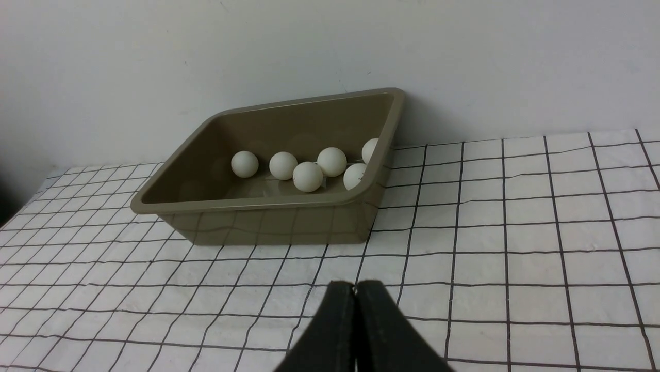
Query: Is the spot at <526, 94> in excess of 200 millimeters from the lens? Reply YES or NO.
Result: YES
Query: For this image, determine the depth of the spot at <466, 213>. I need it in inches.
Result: roughly 20.0 inches
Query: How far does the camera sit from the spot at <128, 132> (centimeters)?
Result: roughly 80.5 centimeters
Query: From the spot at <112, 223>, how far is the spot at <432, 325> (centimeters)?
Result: roughly 53.2 centimeters
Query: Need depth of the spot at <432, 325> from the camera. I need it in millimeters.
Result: roughly 407 millimeters
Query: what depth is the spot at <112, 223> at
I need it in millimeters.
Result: roughly 716 millimeters
